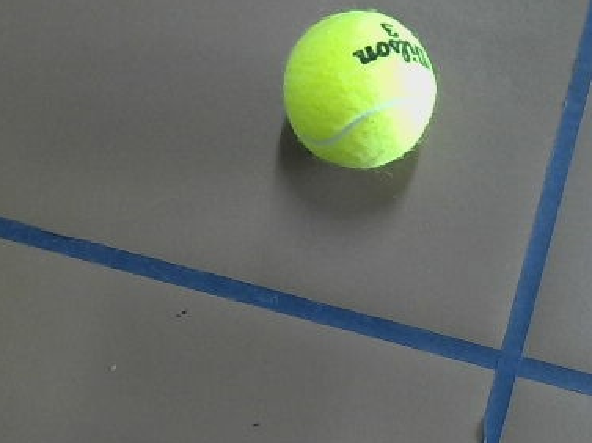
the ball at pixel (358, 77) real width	6.6 cm
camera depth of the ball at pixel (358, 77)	29.8 cm
